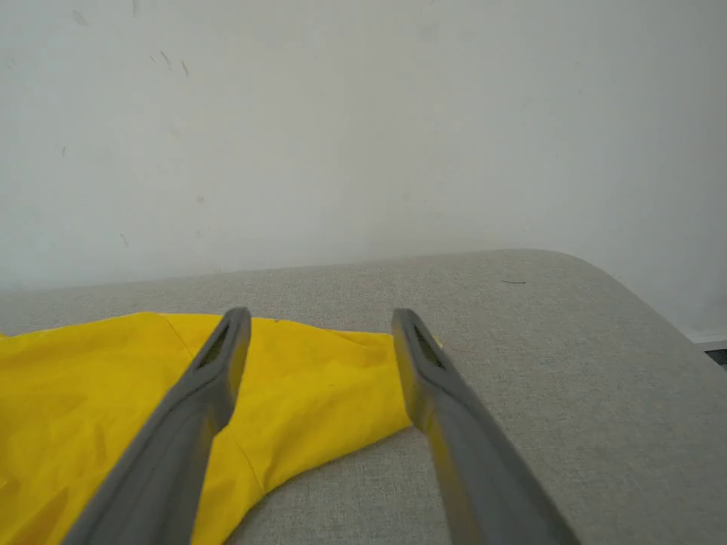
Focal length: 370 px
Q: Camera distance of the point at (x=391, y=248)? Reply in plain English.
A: Depth: 532 millimeters.
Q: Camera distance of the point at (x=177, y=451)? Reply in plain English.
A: Depth: 64 millimeters.
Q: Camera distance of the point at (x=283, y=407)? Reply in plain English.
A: Depth: 203 millimeters.
